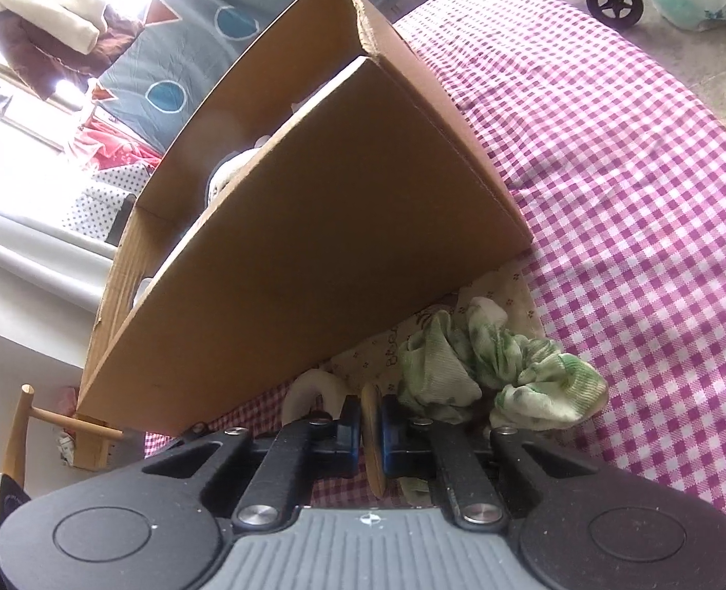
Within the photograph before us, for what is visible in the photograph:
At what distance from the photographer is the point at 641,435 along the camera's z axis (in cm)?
10.2

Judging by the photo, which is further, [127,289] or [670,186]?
[127,289]

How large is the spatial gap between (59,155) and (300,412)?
247.2cm

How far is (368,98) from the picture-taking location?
9.7cm

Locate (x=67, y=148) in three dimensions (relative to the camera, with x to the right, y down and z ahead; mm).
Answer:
(-1705, -865, 1605)

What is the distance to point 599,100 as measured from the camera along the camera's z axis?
159 millimetres

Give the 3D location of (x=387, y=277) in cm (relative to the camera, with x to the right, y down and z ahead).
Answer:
(1.1, -0.7, 16.3)

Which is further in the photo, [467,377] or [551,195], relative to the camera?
[551,195]

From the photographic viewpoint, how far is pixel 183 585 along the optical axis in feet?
0.128

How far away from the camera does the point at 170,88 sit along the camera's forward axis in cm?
146.1

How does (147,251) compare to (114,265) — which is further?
(147,251)

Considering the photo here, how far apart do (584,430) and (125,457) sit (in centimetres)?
79.2

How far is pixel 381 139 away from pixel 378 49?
28 mm

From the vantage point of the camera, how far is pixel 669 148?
0.125 metres

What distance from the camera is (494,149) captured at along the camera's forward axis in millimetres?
200

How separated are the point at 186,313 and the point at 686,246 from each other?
21.7 cm

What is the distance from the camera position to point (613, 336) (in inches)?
4.85
